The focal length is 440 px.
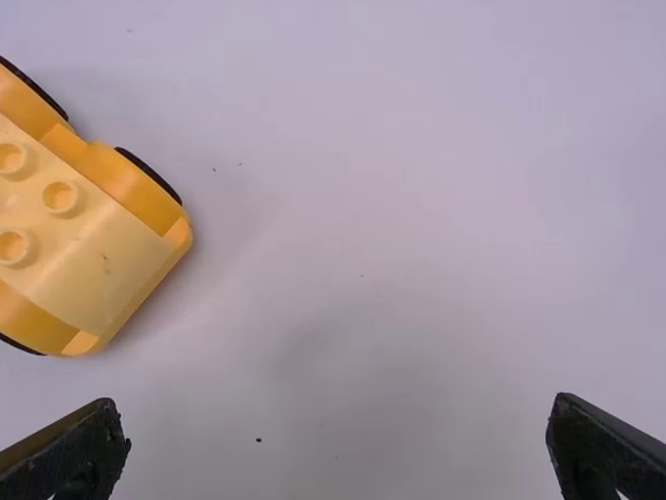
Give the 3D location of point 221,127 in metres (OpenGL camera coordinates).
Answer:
(-0.041, 0.045, -0.163)

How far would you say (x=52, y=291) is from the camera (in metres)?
0.110

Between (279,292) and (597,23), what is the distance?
18.9cm

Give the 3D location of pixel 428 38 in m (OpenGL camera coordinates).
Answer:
(0.040, 0.089, -0.185)

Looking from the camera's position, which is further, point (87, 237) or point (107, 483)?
point (87, 237)

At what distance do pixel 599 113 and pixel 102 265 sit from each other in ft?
0.664

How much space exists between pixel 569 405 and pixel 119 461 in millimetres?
95

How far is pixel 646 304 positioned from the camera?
0.172m

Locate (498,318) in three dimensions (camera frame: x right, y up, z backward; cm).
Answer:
(6.1, -2.6, -16.2)

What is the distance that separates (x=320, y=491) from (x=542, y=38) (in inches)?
8.06

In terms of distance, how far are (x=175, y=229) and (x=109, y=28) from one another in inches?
3.55

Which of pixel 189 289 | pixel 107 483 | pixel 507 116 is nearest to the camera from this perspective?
pixel 107 483

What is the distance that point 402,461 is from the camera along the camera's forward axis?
0.476 feet

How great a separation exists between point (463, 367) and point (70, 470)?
0.123 metres

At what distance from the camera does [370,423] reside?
0.481 feet

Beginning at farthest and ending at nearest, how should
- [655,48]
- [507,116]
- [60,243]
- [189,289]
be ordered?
[655,48], [507,116], [189,289], [60,243]

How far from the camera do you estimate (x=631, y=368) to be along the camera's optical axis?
0.542 feet

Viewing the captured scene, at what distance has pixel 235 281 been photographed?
151 mm

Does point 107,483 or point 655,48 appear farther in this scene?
point 655,48

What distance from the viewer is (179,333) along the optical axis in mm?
144

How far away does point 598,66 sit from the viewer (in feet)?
0.641

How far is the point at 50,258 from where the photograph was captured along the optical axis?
10.9cm

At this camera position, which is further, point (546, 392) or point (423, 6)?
point (423, 6)
